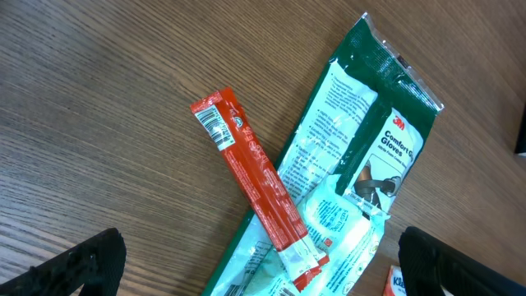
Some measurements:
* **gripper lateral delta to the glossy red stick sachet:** 0.6cm left.
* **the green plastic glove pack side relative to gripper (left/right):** Right.
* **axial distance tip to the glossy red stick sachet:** 8.9cm.
